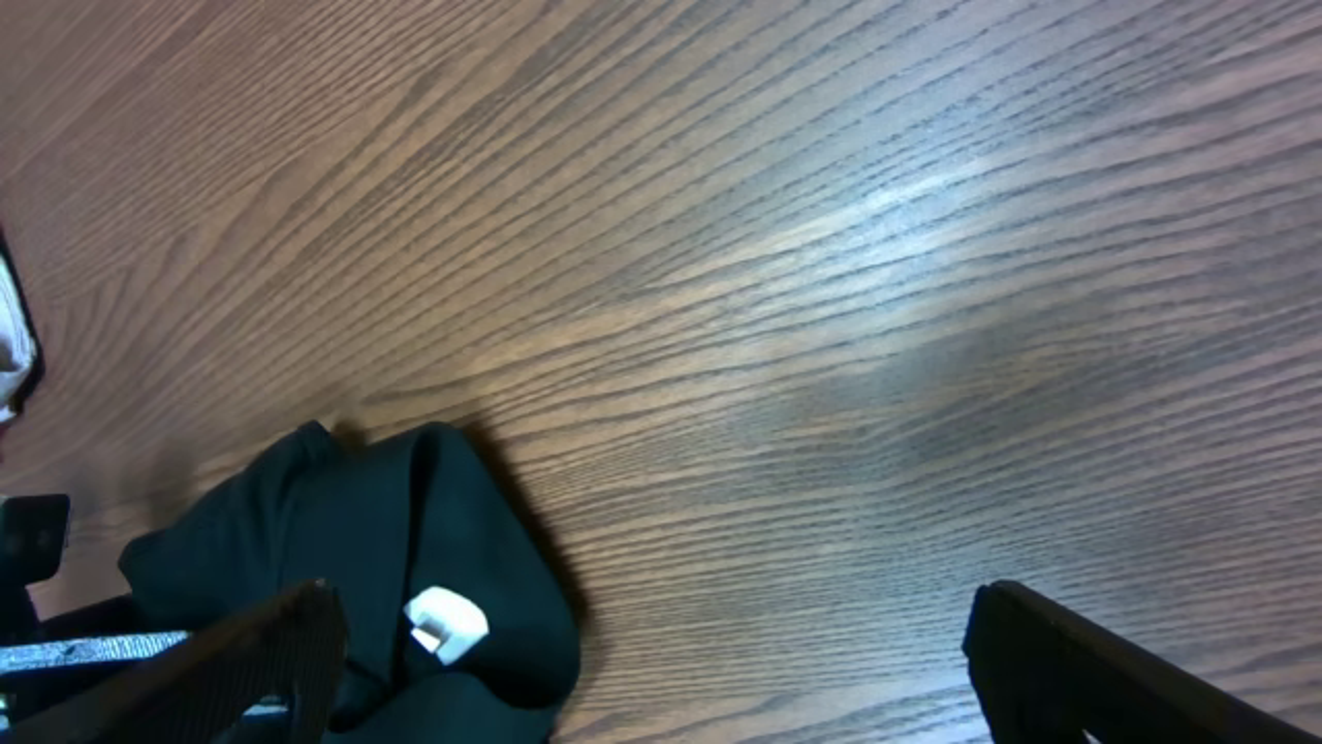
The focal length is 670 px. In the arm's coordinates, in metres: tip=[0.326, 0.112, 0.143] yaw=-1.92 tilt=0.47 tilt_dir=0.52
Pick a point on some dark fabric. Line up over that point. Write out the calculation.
Dark fabric: at (383, 519)
Where the gripper would land: (814, 415)
Offset right in the picture ≈ -0.163 m
Offset up in the picture ≈ -0.050 m
Picture right, in the arm's axes = (cos(yaw), sin(yaw)) = (cos(-1.92), sin(-1.92)) = (-0.342, -0.940)
Picture up, in the arm's axes = (-sin(yaw), cos(yaw)) = (0.940, -0.342)
Move = offset right × picture right + offset up × picture up = -0.163 × (-0.342, -0.940) + (-0.050) × (0.940, -0.342) = (0.009, 0.170) m
Target = tip + move = (0.326, 0.112) + (0.009, 0.170) = (0.335, 0.282) m
Distance to move = √(0.009² + 0.170²) = 0.170 m
Lined up before the move (within 0.02 m)? 0.170 ≥ 0.02, so no
